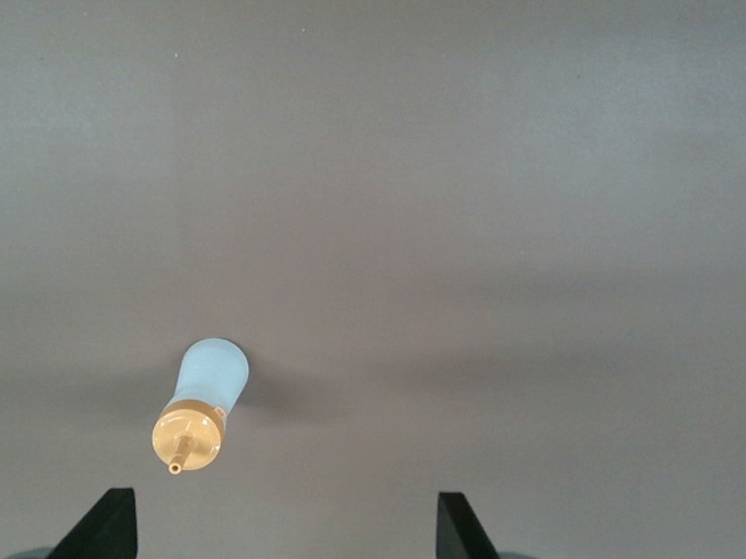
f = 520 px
[request] What distance lies between the bottle and the tips of the gripper?
A: 0.032 m
B: 0.124 m
C: 0.244 m
D: 0.063 m
[reply] C
